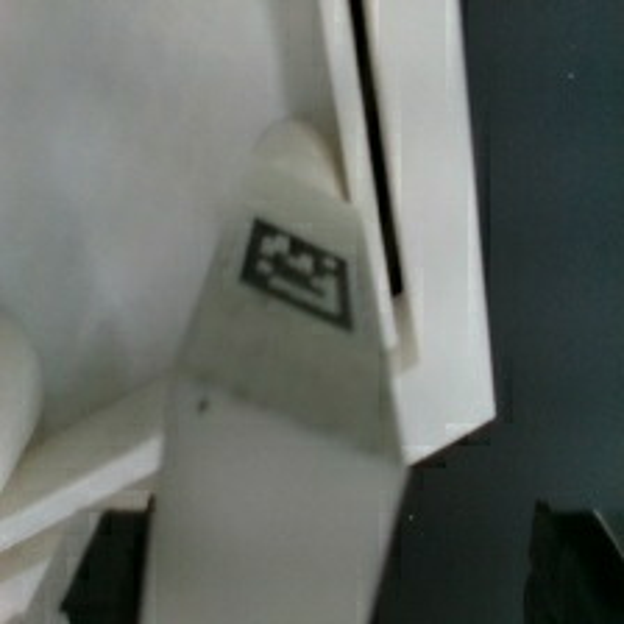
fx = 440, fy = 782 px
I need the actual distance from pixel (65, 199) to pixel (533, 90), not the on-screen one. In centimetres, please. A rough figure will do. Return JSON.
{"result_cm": 15}
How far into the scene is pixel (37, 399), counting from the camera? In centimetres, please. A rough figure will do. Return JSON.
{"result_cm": 16}
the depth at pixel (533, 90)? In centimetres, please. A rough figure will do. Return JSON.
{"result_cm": 14}
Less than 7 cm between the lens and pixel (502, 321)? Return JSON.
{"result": false}
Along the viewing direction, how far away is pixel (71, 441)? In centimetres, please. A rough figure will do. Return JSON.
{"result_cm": 16}
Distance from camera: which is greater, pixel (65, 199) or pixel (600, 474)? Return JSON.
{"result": "pixel (600, 474)"}
